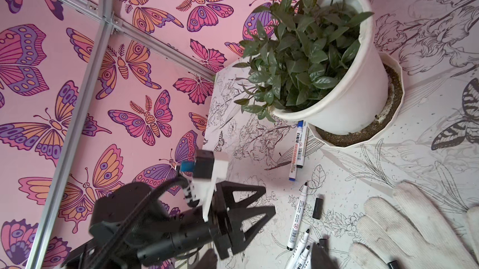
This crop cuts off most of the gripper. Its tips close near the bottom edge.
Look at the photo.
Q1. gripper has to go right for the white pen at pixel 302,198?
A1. yes

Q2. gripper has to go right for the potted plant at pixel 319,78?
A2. yes

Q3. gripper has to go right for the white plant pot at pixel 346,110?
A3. yes

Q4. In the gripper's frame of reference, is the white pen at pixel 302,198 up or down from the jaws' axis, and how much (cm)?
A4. down by 15.3 cm

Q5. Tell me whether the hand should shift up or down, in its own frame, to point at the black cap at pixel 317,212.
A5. down

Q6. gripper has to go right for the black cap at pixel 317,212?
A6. yes

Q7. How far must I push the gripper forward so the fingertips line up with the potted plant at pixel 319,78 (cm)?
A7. 16.5 cm

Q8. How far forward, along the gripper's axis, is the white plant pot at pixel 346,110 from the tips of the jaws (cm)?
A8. 18.7 cm

